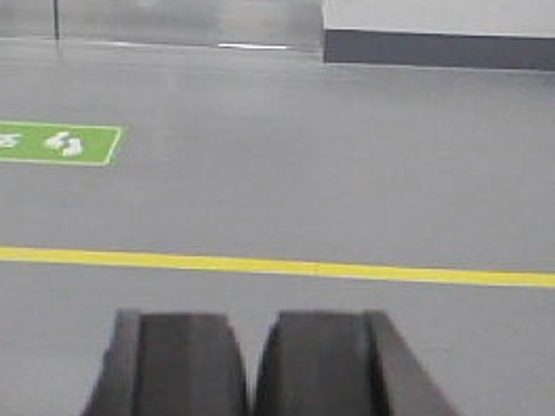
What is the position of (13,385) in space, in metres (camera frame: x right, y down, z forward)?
(-0.422, 0.282, 1.683)

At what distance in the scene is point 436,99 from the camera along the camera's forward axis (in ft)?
9.990

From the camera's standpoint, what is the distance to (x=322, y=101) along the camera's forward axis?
9.857 feet

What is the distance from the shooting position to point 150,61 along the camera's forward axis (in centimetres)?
326.7

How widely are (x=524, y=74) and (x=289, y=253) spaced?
1489 mm

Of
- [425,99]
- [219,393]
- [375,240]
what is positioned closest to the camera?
[219,393]

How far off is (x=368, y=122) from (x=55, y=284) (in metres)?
1.174

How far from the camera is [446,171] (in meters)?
2.563

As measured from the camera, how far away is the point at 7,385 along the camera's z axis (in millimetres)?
1682

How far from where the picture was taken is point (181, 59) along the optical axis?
3302mm

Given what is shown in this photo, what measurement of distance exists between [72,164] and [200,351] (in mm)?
2441

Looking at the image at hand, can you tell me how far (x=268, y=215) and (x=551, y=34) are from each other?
59.64 inches

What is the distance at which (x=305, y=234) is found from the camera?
222.5cm

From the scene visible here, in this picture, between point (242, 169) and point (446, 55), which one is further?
point (446, 55)

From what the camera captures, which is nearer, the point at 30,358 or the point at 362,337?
the point at 362,337

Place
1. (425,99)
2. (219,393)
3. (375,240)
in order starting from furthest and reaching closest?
1. (425,99)
2. (375,240)
3. (219,393)

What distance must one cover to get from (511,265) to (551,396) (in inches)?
17.09

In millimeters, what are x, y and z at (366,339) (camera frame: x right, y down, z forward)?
(10, 15, 119)

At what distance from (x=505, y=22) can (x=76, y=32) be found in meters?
1.422

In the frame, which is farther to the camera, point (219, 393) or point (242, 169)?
point (242, 169)

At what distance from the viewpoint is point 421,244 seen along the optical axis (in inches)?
86.61

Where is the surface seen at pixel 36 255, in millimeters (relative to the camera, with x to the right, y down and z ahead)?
(-483, 94, 2082)

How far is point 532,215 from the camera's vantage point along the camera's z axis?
236.1 centimetres
